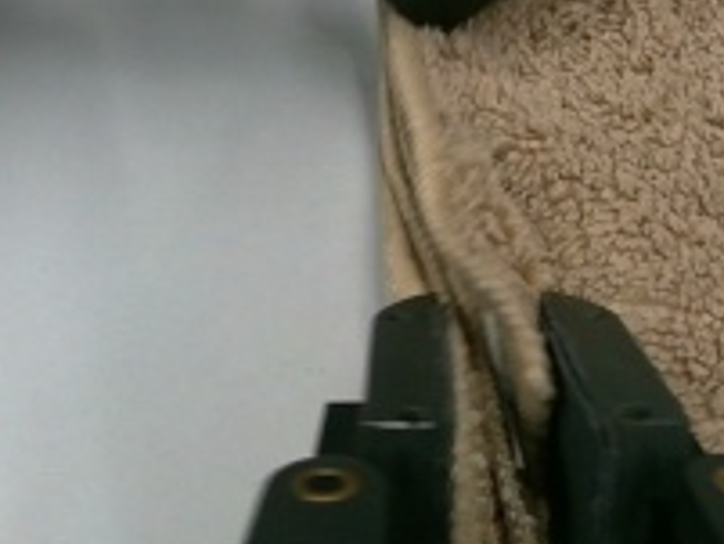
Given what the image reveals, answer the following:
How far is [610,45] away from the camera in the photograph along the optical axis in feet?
0.467

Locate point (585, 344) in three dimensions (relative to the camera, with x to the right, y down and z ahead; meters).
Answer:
(0.025, 0.008, 0.085)

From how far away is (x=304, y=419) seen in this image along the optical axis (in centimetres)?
13.2

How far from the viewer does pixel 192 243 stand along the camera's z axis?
15.4 cm

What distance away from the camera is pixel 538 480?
8.7 cm

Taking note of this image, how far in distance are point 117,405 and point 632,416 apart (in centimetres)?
9.5

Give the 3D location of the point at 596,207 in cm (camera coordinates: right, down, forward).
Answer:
(3.7, -1.0, 12.0)

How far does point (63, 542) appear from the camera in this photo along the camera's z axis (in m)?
0.127

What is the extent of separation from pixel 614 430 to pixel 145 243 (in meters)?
0.109

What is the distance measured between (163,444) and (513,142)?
0.077 metres

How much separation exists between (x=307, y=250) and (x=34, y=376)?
0.176 feet

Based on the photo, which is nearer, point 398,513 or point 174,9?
point 398,513

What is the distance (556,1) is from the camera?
0.147 metres

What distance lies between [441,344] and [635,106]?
0.231 feet

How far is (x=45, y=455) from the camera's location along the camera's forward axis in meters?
0.135

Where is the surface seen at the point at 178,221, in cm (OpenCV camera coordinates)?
(-3.6, -1.0, 15.7)

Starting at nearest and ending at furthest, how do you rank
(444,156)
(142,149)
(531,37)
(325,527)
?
(325,527) → (444,156) → (531,37) → (142,149)

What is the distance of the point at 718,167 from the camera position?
12.2 cm

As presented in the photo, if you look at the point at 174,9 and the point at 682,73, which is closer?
the point at 682,73

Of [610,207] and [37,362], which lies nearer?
[610,207]

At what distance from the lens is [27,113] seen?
177mm

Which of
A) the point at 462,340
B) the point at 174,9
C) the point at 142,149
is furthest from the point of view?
the point at 174,9
